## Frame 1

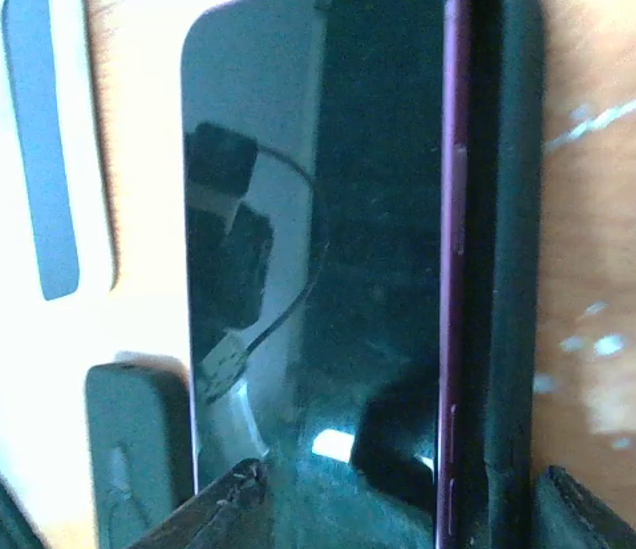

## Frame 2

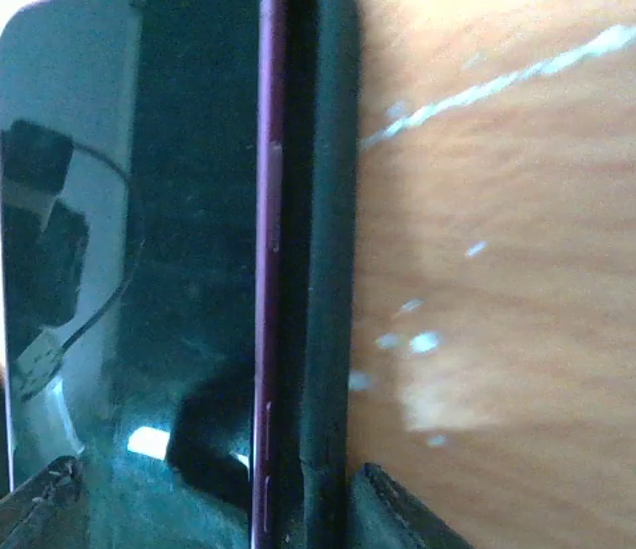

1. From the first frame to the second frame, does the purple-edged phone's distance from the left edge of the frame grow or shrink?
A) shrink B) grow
A
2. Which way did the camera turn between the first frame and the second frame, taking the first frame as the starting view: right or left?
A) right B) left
A
